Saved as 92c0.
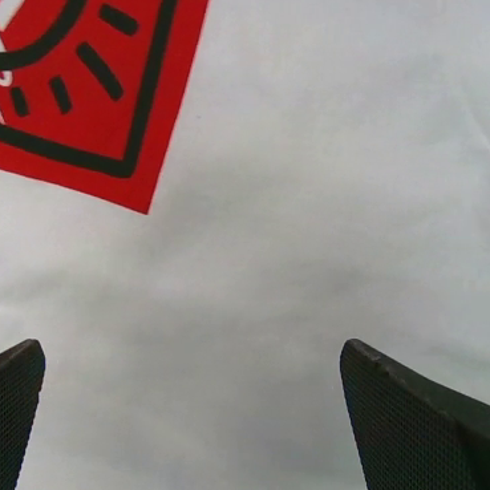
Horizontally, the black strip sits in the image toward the left.
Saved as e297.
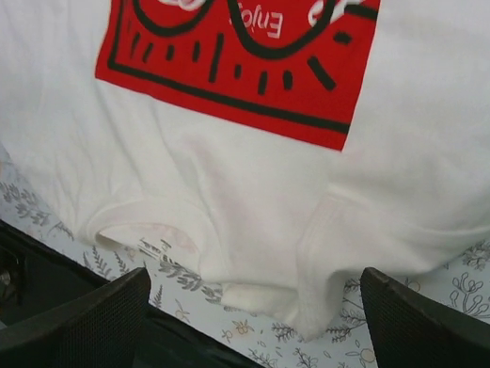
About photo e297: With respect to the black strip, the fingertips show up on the left side of the frame.
